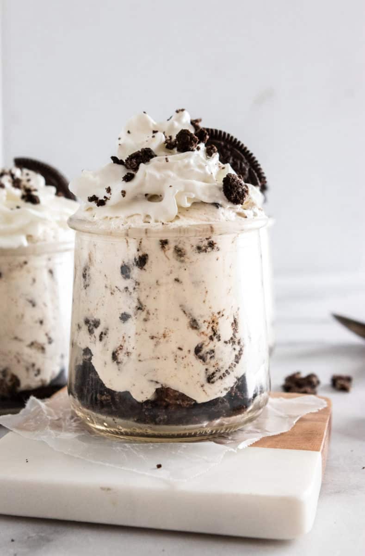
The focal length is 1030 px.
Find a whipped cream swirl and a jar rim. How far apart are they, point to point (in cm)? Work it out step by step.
Whipped cream swirl: at (159, 180), depth: about 38.3 cm
Jar rim: at (169, 227), depth: about 37.5 cm
Gap in the image plane: about 1.8 cm
Depth gap = 38.3 - 37.5 = 0.8 cm
Distance = sqrt(gap in the image plane^2 + depth gap^2) = sqrt(1.8^2 + 0.8^2) = 2.0 cm
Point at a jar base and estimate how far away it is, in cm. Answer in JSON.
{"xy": [166, 431], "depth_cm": 38.6}
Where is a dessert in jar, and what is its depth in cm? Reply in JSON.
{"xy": [168, 288], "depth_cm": 37.8}
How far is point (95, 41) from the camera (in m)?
0.688
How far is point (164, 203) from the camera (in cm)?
37.8
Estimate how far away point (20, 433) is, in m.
0.416
